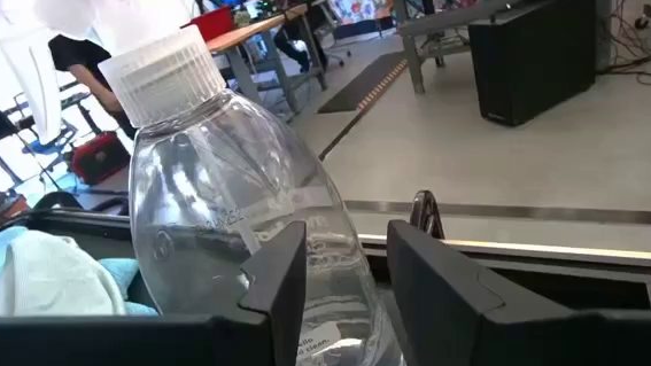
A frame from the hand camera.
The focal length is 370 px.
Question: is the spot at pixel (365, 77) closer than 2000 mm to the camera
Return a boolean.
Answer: false

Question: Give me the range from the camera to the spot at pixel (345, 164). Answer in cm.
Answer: 221.5 cm

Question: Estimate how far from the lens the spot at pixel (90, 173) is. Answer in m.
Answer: 3.580 m

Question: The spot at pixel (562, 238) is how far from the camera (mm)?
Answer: 1277 mm

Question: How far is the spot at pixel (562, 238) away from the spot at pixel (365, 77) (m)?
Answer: 2.454 m

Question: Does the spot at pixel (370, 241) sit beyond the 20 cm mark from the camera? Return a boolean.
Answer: true

